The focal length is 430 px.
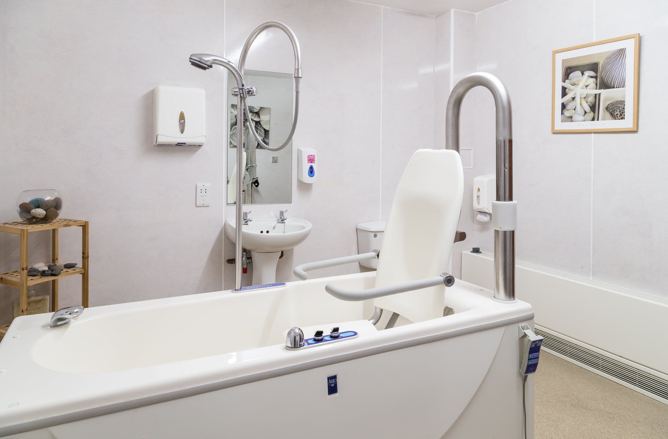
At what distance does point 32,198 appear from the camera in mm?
2223

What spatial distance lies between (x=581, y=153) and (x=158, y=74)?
9.02 ft

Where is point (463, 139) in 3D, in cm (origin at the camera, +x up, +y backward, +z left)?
(67, -362, -108)

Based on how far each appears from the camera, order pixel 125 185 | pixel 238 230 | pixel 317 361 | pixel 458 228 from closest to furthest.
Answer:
pixel 317 361
pixel 238 230
pixel 125 185
pixel 458 228

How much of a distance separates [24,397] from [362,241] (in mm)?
2555

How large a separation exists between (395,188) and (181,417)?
107 inches

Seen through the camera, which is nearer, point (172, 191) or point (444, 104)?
point (172, 191)

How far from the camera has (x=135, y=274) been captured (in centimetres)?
270

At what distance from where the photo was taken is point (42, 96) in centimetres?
240

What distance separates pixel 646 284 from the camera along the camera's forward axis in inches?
99.3

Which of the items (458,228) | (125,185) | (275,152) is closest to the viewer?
(125,185)

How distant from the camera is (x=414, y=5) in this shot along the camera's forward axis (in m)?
3.40

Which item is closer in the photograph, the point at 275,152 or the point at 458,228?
the point at 275,152

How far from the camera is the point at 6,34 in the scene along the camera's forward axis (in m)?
2.31

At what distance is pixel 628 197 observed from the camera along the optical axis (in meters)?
2.59

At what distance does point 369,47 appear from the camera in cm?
338

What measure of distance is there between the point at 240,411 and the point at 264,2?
2705mm

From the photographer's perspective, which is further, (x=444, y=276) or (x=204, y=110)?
(x=204, y=110)

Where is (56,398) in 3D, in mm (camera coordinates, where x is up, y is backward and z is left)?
(-414, -997, 640)

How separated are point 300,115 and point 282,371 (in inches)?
90.4

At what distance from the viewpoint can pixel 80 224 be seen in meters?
2.29

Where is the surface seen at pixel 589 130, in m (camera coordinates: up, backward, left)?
(0.57, -2.78, -1.64)

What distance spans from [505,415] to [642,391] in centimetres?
136
